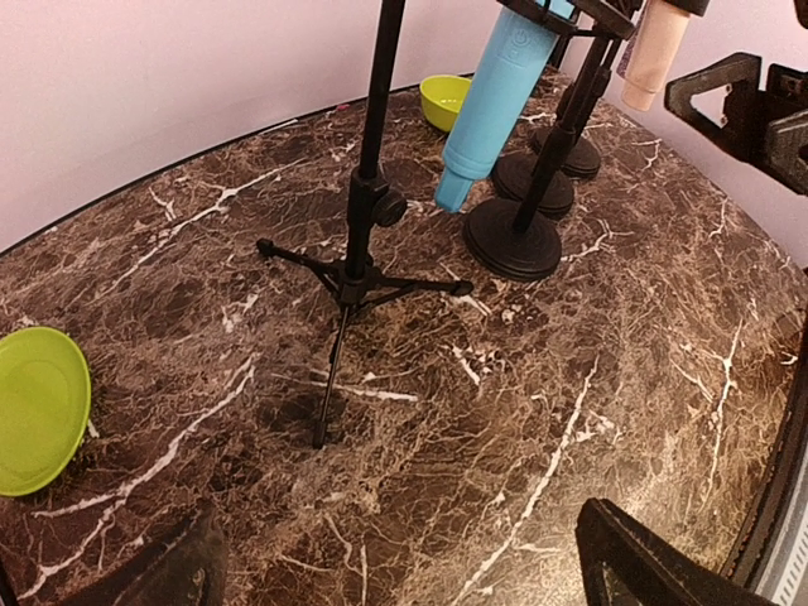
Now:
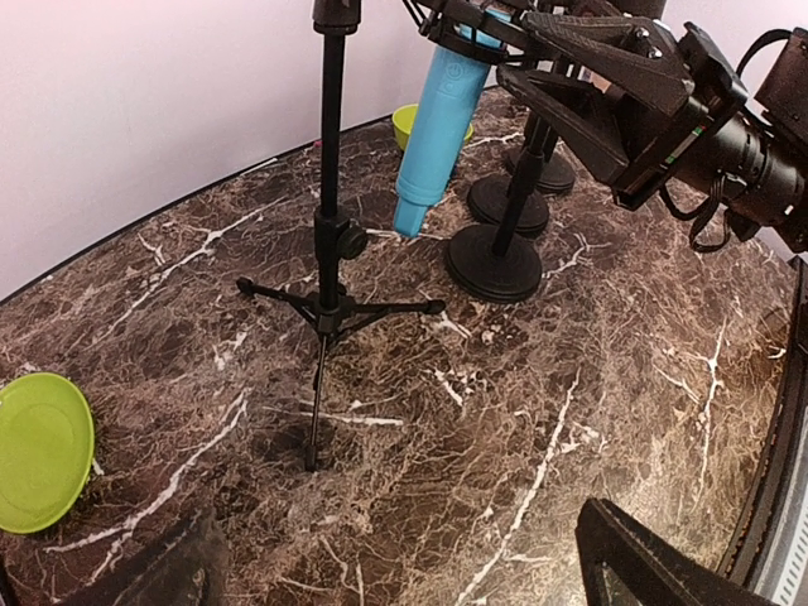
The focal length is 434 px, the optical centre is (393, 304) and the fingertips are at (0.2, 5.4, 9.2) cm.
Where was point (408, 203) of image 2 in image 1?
[454, 175]
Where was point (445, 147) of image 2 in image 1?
[501, 118]
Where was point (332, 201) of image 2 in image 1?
[373, 162]
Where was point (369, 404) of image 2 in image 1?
[383, 377]
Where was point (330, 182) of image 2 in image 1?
[374, 141]
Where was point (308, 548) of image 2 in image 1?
[312, 526]
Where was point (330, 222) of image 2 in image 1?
[368, 185]
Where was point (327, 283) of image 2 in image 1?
[355, 251]
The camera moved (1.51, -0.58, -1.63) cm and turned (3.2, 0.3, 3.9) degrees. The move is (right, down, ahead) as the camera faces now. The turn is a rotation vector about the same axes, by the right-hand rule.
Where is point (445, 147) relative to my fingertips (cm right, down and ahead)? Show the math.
Match in image 1: (501, 118)
Lens distortion: too large to triangulate
Depth by eye ≈ 24.4 cm
Right of the camera ≈ 3.0 cm
Down from the camera ≈ -9.3 cm
Offset = (right, down, depth) − fingertips = (3.0, -9.3, 24.4) − (0.2, 5.4, 9.2) = (2.8, -14.7, 15.2) cm
If I closed now, would that point be between the fingertips? no
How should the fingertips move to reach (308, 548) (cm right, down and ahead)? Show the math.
Match in image 1: (312, 526)
Lens distortion: too large to triangulate
Depth by eye ≈ 27.6 cm
Right of the camera ≈ -6.1 cm
Down from the camera ≈ 17.6 cm
Offset = (right, down, depth) − fingertips = (-6.1, 17.6, 27.6) − (0.2, 5.4, 9.2) = (-6.3, 12.2, 18.4) cm
If I closed now, would that point be between the fingertips? no
